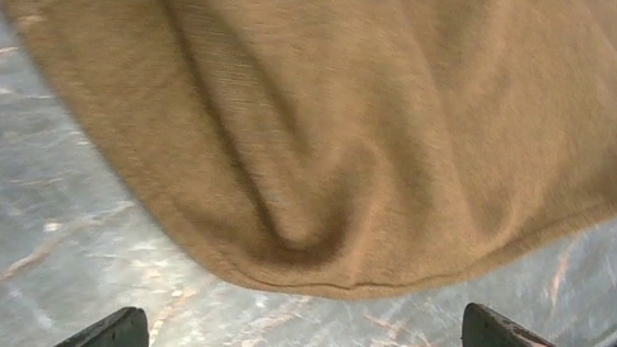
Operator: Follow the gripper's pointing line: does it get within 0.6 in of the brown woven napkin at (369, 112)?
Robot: No.
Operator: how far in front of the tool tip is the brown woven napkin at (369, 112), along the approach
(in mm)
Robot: 114
